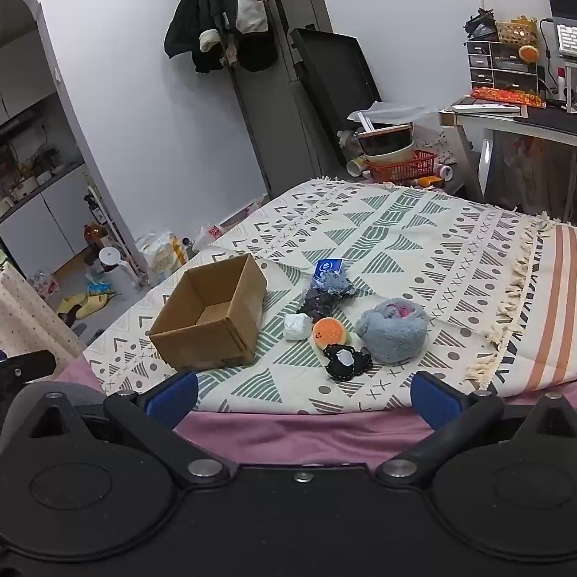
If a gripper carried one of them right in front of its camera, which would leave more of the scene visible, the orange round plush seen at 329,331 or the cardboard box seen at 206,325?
The orange round plush
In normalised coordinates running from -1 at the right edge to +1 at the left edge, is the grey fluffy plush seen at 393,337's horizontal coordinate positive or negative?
Negative
